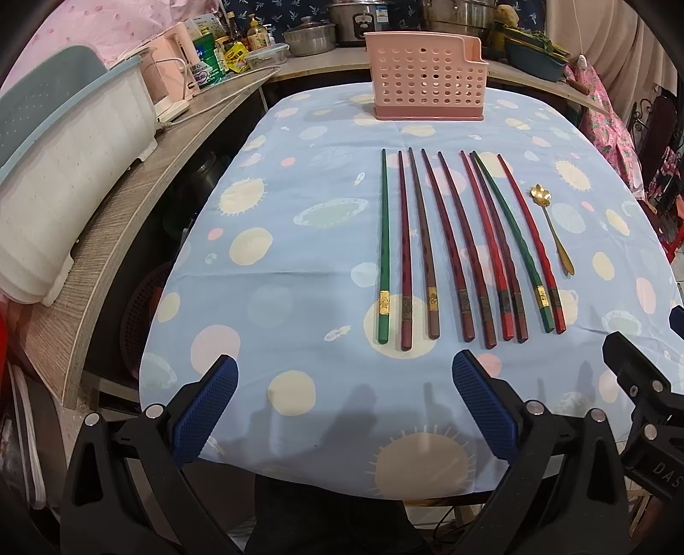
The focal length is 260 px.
1. Estimate depth: the wooden counter seen at (128, 222). Answer in cm.
about 21.8 cm
2. How far apart are the spot at pixel (278, 366) and the wooden counter seen at (128, 222) in real space, point to point (cm)?
about 23.5 cm
3. How far is the table seen at (265, 205) from me, looking through this camera (cm)?
about 27.9 cm
4. Between the table seen at (265, 205) and the spot at pixel (316, 312), what's the distance (cm)?
about 15.0 cm
5. Is the spot at pixel (335, 393) further back in the scene than the spot at pixel (297, 112)? Answer yes or no.
no
6. Next: depth of the spot at pixel (441, 288) minus depth of the spot at pixel (451, 382). Answer in cm.
about 3.8 cm
7. please estimate depth for the spot at pixel (278, 366)
Answer in cm.
about 18.1 cm
8. Give me the depth of the spot at pixel (316, 312). Answer in cm.
about 20.0 cm
